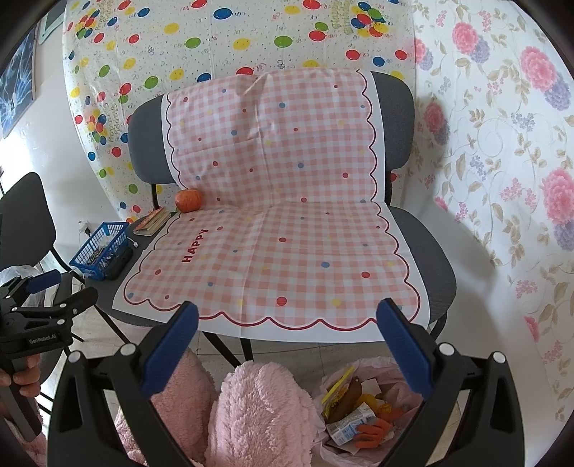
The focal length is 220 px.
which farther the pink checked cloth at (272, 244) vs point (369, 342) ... the pink checked cloth at (272, 244)
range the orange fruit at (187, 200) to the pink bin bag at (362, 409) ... 67.4 centimetres
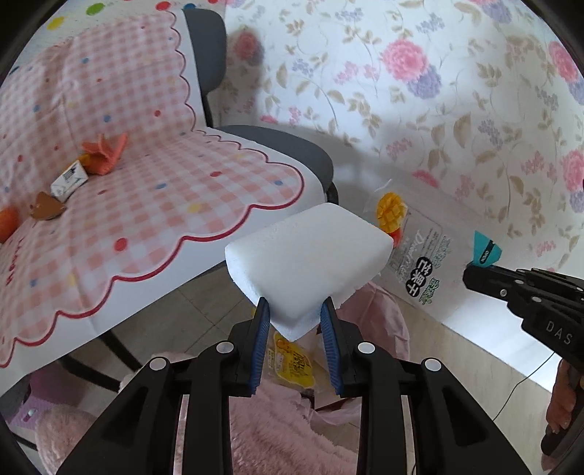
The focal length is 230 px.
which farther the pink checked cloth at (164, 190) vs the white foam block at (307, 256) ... the pink checked cloth
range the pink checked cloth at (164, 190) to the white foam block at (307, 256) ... 20.3 centimetres
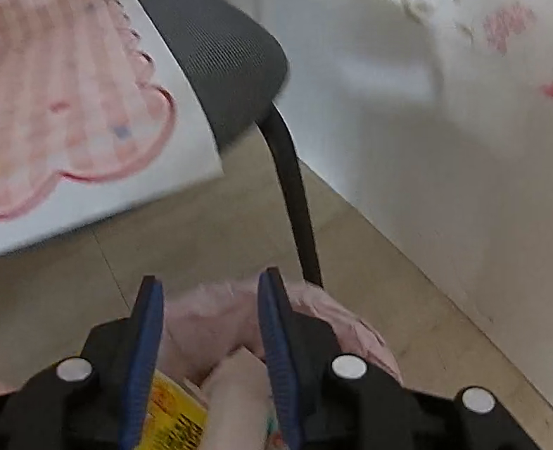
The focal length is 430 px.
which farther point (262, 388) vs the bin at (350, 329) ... point (262, 388)
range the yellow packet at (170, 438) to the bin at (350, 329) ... 19.3 centimetres
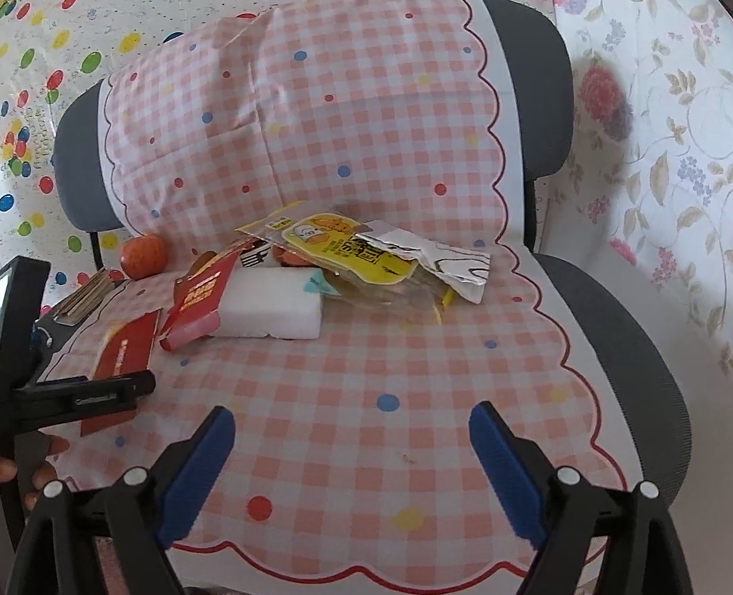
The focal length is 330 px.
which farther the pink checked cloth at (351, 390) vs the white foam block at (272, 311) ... the white foam block
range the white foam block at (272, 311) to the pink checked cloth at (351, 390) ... 9.0 centimetres
